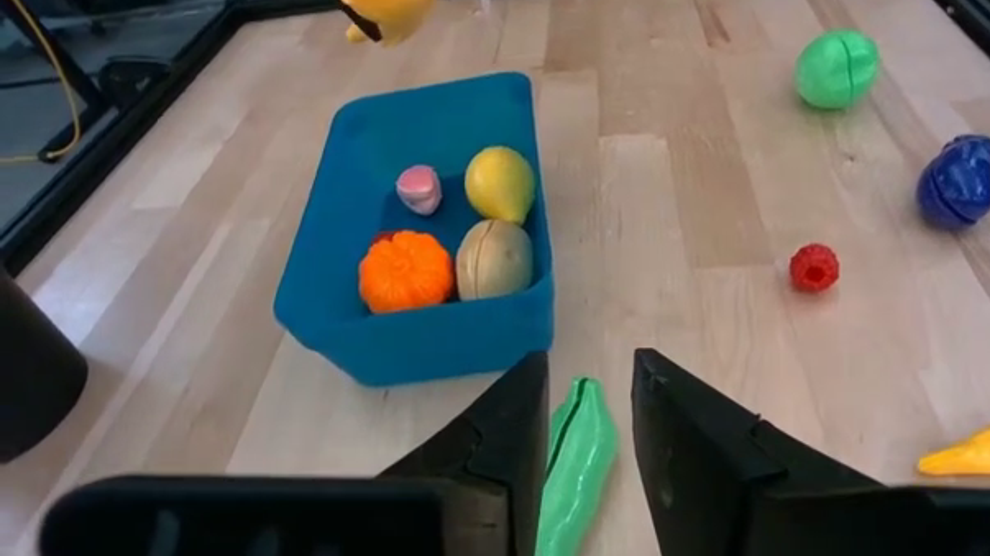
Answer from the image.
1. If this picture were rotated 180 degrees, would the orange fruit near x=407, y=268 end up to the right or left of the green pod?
Right
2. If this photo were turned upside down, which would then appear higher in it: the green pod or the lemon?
The green pod
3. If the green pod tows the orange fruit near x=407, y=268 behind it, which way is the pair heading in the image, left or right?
Right
